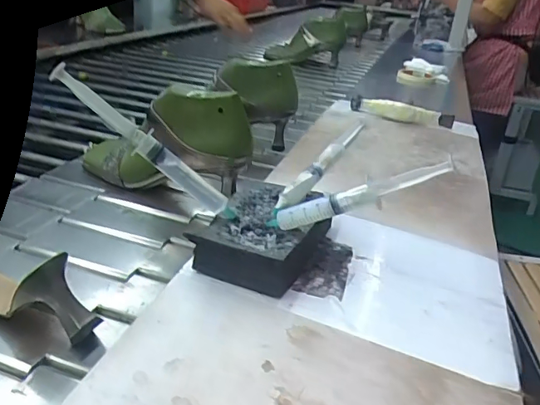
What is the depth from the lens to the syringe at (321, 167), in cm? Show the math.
Opposite edges: (273, 214), (364, 123)
Actual span across the view ≈ 12.0 cm
Span in pixels = √((364 - 273)² + (214 - 123)²) = 129 px
Focal length ≈ 510 px
Depth = focal length · actual span / span in pixels = 510 · 12.0 / 129 = 47.4 cm
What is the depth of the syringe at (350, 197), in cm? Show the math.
Opposite edges: (269, 225), (454, 166)
Actual span across the view ≈ 14.3 cm
Span in pixels = √((454 - 269)² + (225 - 166)²) = 194 px
Depth = focal length · actual span / span in pixels = 510 · 14.3 / 194 = 37.6 cm
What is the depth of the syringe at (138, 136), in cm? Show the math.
Opposite edges: (53, 69), (233, 218)
Actual span across the view ≈ 17.8 cm
Span in pixels = √((233 - 53)² + (218 - 69)²) = 234 px
Depth = focal length · actual span / span in pixels = 510 · 17.8 / 234 = 38.8 cm
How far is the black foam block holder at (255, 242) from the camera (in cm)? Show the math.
Opposite edges: (186, 231), (282, 296)
Actual span across the view ≈ 9.8 cm
Span in pixels = √((282 - 186)² + (296 - 231)²) = 116 px
Depth = focal length · actual span / span in pixels = 510 · 9.8 / 116 = 43.1 cm
